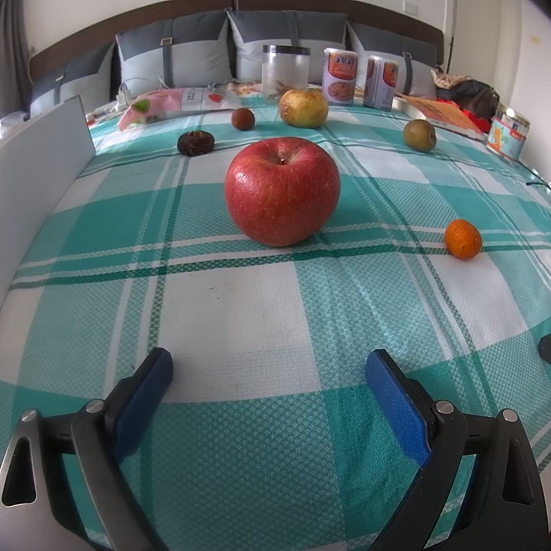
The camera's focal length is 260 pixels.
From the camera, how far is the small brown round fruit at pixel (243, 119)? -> 284 millimetres.
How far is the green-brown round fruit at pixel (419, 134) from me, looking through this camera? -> 258 millimetres.
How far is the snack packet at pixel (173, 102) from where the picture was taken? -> 332 millimetres.
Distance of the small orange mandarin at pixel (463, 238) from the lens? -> 145 millimetres.
